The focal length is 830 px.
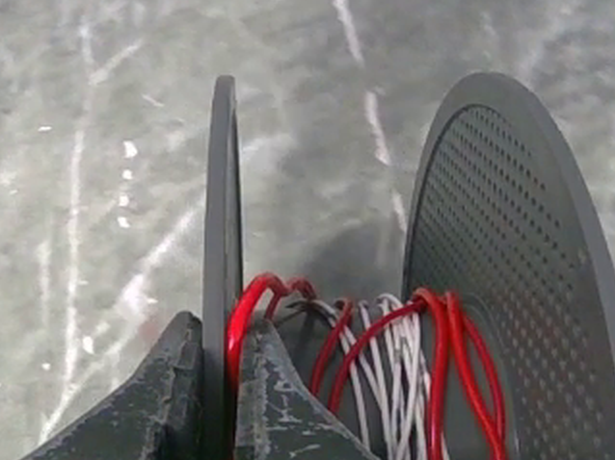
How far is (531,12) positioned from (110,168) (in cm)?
18.2

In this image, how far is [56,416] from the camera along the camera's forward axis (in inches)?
13.21

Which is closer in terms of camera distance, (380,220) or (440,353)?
(440,353)

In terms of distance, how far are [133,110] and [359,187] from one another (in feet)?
0.33

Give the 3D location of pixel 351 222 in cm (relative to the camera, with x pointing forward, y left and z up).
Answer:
(33.4, -1.7, 0.3)

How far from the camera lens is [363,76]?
34.1cm

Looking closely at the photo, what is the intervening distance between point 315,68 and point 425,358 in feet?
0.64

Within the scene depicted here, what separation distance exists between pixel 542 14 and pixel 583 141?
0.05m

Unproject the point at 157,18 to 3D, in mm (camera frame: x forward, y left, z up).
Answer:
(353, 65, 91)

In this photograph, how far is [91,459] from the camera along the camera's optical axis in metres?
0.08

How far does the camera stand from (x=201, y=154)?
34.3cm

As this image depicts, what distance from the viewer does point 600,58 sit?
33.2 centimetres

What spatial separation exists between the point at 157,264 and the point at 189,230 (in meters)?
0.02

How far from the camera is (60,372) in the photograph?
338 millimetres

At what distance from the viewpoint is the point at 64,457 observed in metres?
0.08

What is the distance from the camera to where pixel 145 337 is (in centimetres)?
33.6

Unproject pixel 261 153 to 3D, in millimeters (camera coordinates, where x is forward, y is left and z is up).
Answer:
(341, 19, 31)

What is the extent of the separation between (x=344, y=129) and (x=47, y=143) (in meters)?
0.13

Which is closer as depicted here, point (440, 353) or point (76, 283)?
point (440, 353)

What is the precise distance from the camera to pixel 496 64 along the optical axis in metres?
0.34
